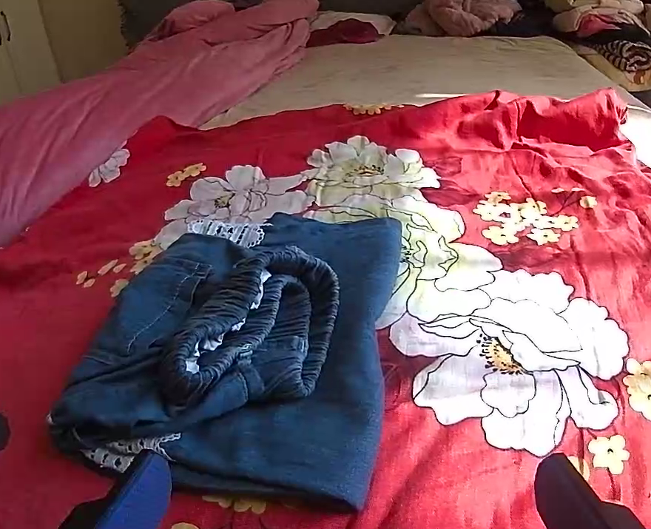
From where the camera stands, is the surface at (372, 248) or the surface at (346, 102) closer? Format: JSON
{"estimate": "surface at (372, 248)"}
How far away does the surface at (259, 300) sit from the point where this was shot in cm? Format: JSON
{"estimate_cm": 24.8}
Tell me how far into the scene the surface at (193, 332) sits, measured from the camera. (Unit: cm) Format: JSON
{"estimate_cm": 21.8}
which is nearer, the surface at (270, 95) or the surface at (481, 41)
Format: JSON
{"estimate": "surface at (270, 95)"}
